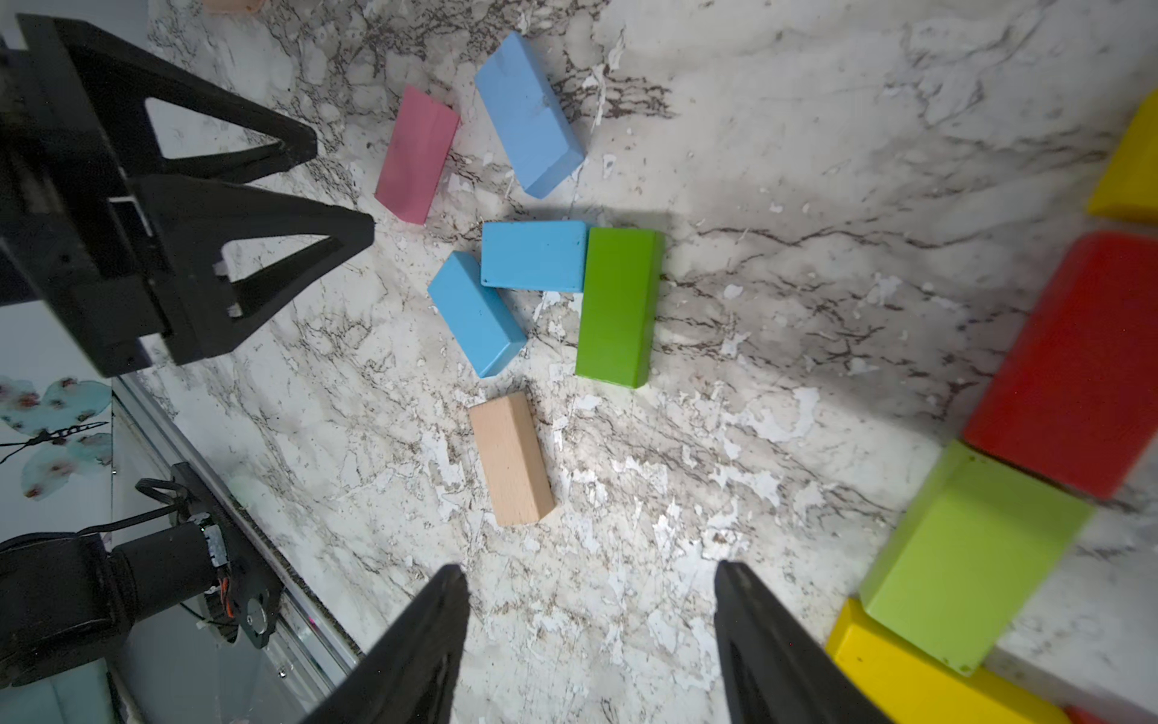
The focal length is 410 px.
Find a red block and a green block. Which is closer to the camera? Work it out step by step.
Red block: pixel (424, 127), depth: about 21.1 cm
Green block: pixel (983, 536), depth: about 12.0 cm
Compare the depths: 12.0 < 21.1
Closer to the camera: green block
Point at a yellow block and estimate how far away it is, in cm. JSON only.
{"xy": [914, 687], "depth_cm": 13.1}
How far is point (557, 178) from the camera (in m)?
0.189
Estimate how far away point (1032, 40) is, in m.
0.117
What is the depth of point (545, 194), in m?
0.196
